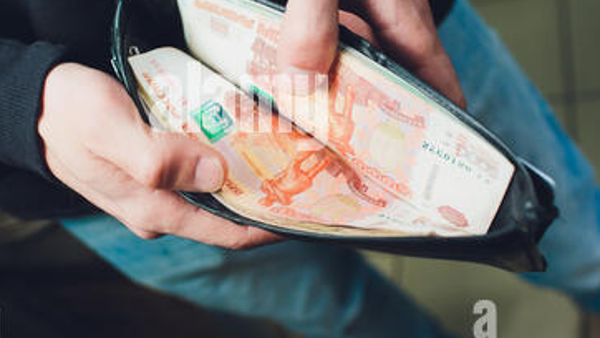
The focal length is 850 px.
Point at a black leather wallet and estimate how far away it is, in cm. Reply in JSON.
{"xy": [493, 249], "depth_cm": 31.1}
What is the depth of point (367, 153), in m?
0.351
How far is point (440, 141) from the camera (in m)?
0.331
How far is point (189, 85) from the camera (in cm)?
37.1
